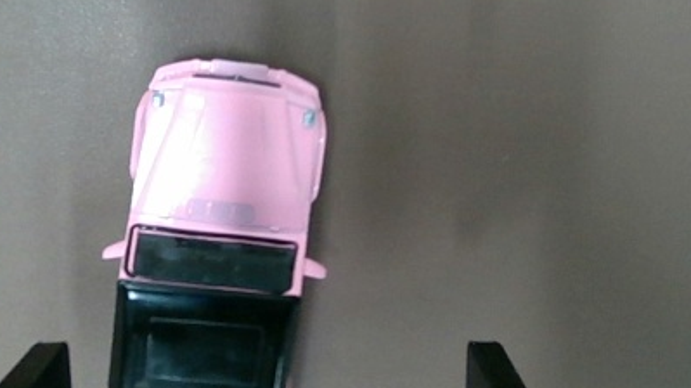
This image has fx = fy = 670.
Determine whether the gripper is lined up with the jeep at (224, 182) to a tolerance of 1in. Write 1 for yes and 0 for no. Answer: 0
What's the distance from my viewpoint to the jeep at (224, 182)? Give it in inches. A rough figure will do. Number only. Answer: 7
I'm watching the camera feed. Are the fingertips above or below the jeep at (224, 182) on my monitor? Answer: below
